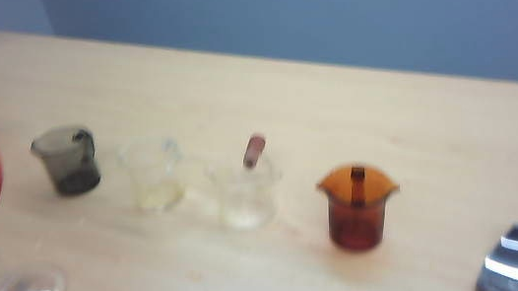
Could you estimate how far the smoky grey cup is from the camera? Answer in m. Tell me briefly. In this image, the depth of the smoky grey cup is roughly 0.478 m.
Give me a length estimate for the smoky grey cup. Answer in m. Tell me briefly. End to end, the smoky grey cup spans about 0.080 m.
